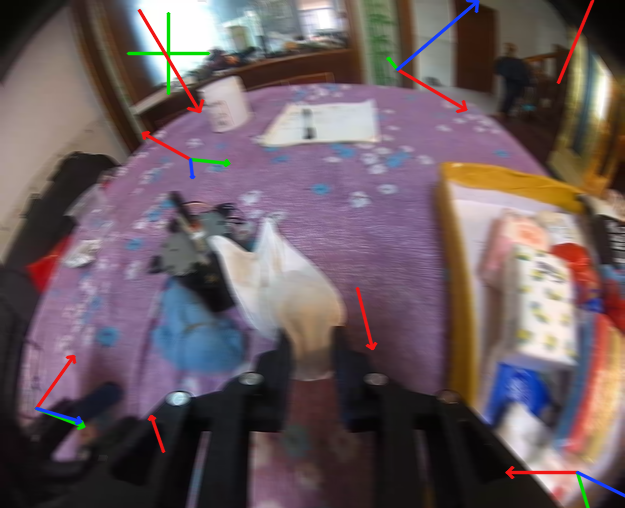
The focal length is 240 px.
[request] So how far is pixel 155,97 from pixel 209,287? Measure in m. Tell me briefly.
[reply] It comes to 1.410 m.
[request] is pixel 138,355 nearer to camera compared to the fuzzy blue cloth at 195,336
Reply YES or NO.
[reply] NO
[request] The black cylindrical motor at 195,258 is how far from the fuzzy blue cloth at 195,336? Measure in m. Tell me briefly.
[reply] Looks like 0.049 m.
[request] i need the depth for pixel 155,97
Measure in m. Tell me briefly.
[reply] About 0.851 m from the camera.
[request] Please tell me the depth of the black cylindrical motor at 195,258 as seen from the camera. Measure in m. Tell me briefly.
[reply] Approximately 0.139 m.
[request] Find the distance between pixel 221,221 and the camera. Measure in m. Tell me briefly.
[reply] Estimated at 0.158 m.
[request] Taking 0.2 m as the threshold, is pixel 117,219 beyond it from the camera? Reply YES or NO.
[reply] YES
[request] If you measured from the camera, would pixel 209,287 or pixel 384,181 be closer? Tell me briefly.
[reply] Pixel 209,287 is nearer.
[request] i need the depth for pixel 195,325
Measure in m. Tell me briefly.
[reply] Close to 0.129 m.
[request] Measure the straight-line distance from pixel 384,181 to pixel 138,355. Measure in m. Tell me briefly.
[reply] I'd say 0.297 m.
